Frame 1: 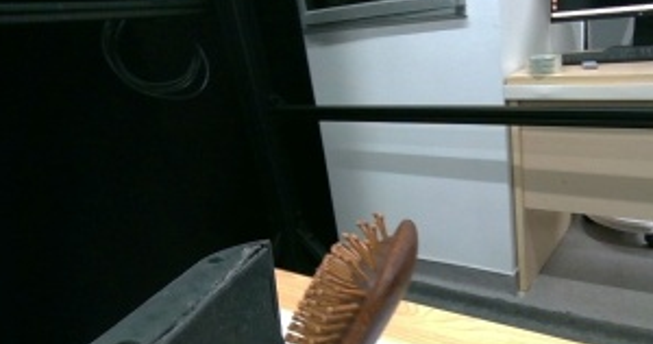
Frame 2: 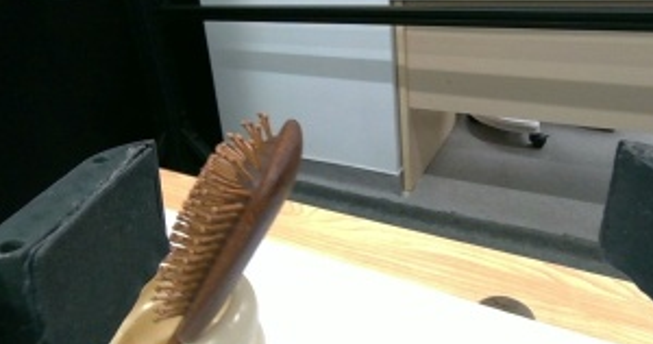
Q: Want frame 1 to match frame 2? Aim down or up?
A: down
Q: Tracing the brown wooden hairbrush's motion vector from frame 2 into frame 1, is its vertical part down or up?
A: down
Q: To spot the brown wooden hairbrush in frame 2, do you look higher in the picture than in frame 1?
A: yes
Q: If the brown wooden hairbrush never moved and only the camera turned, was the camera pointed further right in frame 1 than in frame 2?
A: no
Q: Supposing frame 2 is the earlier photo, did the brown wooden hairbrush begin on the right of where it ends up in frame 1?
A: no
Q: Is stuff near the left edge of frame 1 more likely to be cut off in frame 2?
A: yes
